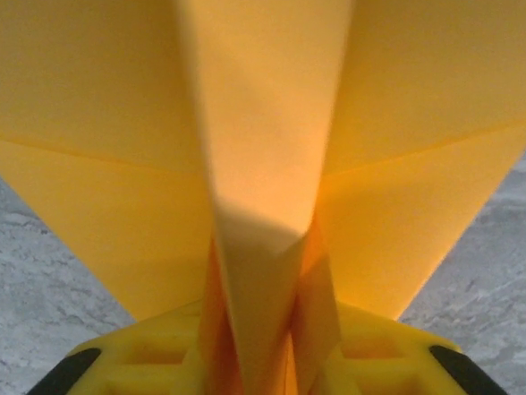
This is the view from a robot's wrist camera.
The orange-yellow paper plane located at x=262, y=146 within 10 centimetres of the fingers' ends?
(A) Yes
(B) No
A
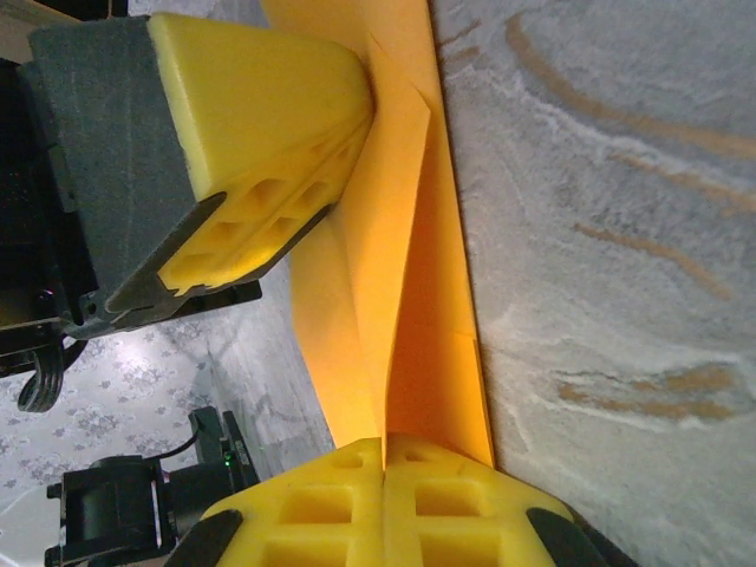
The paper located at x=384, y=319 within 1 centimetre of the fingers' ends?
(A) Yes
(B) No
B
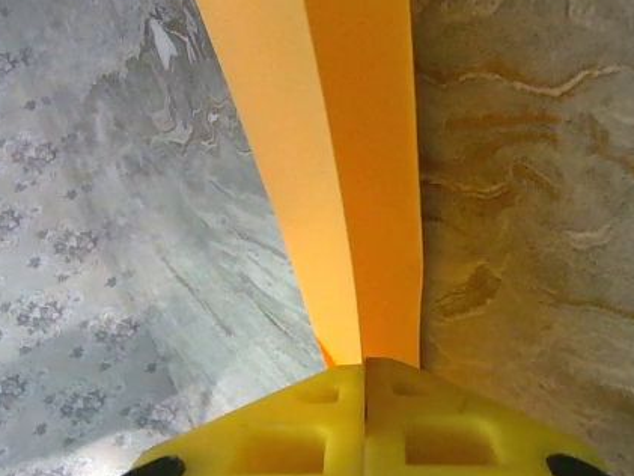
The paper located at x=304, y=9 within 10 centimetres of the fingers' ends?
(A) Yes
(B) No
A
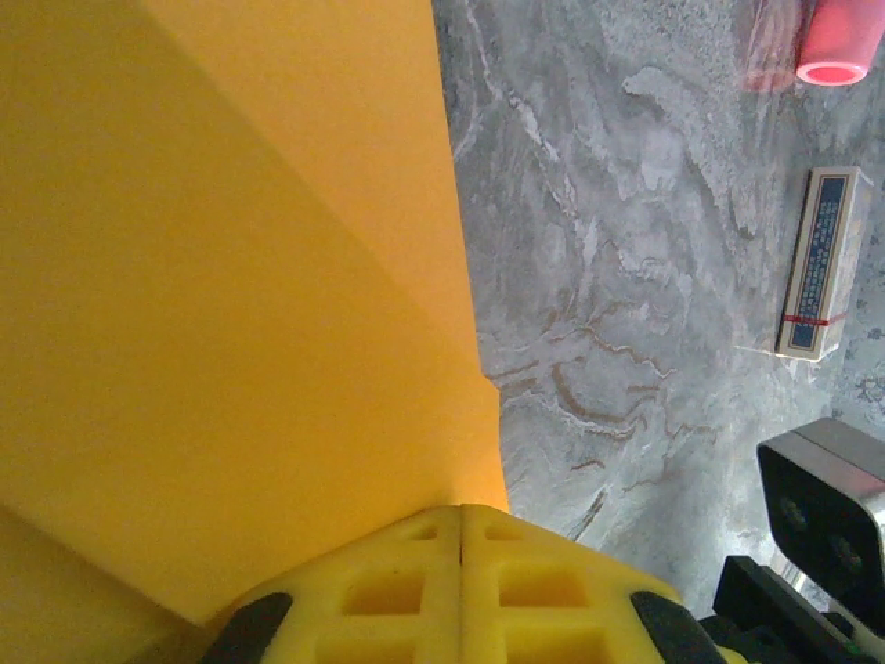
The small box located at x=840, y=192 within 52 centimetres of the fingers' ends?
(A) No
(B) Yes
B
